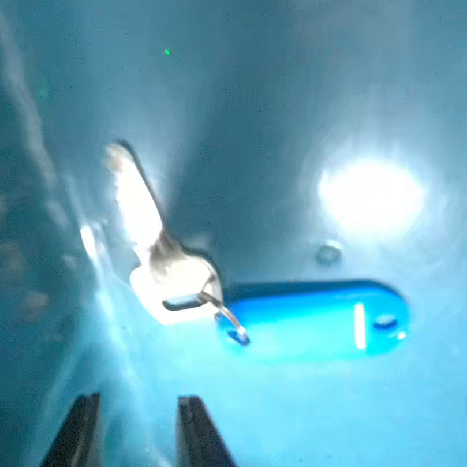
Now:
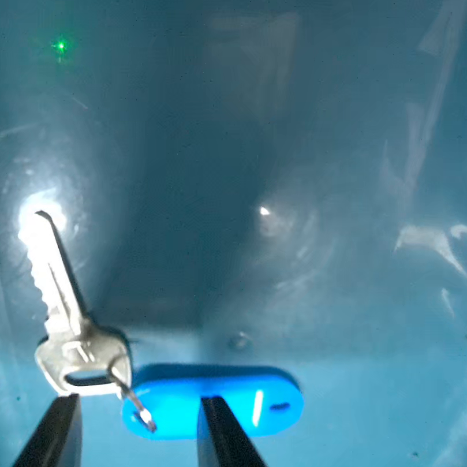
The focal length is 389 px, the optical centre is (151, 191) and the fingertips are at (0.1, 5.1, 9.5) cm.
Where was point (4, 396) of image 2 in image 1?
[112, 325]
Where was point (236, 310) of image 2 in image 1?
[325, 224]
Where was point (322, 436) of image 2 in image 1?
[446, 359]
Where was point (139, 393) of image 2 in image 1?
[232, 311]
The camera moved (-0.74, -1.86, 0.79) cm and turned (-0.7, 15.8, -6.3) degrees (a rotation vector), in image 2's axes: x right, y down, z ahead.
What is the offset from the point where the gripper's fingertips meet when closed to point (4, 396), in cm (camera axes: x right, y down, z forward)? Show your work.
Same point in image 1: (112, 325)
Lens distortion: small
With the camera's turn undone = (112, 325) rotated by (0.7, -15.8, 6.3) degrees = (-18, 318)
Parallax in y = 318 - 396 = -78 px
Pixels from centre = 318 - 191 = 127 px
Depth = (focal length * move down - pixels from centre * move ahead) / parallax = (389 * (-1.86) - 127 * 0.79) / (-78) = (-723.54 - 100.33) / (-78) = -823.87 / (-78) = 10.6 cm
Right of the camera ~ -4.0 cm
Down from the camera ~ 5.2 cm
From the fingertips = (right, down, depth) - fingertips = (-4.0, 5.2, 10.6) - (0.1, 5.1, 9.5) = (-4.1, 0.1, 1.1) cm
Between the fingers? maybe
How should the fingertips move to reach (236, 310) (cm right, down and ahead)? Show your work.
Same point in image 1: (325, 224)
Lens distortion: small
With the camera's turn undone = (325, 224) rotated by (0.7, -15.8, 6.3) degrees = (204, 229)
Parallax in y = 229 - 310 = -81 px
Pixels from centre = 229 - 191 = 38 px
Depth = (focal length * move down - pixels from centre * move ahead) / parallax = (389 * (-1.86) - 38 * 0.79) / (-81) = (-723.54 - 30.02) / (-81) = -753.56 / (-81) = 9.3 cm
Right of the camera ~ 2.0 cm
Down from the camera ~ 2.7 cm
From the fingertips = (right, down, depth) - fingertips = (2.0, 2.7, 9.3) - (0.1, 5.1, 9.5) = (1.9, -2.4, -0.2) cm
Between the fingers? no
